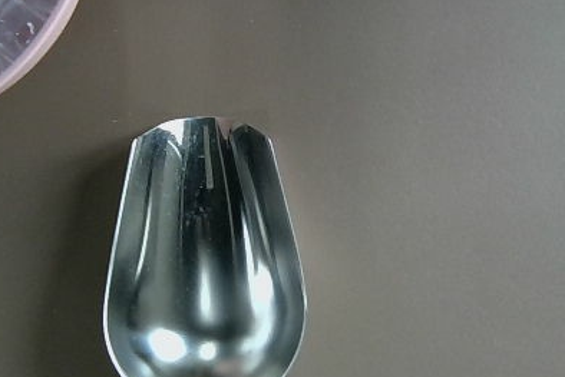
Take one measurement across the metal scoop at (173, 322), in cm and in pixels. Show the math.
True size ≈ 9.8 cm
Edges: (103, 313), (302, 339)
Size in the image = sqrt((302 - 103)^2 + (339 - 313)^2) = 201 px
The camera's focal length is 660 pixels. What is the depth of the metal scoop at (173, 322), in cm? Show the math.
Depth = focal length * true size / size in the image = 660 * 9.8 / 201 = 32.2 cm
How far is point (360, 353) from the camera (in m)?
0.36
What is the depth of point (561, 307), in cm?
36.6
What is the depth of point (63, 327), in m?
0.36
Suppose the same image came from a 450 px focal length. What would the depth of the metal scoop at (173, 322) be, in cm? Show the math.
Depth = focal length * true size / size in the image = 450 * 9.8 / 201 = 21.9 cm
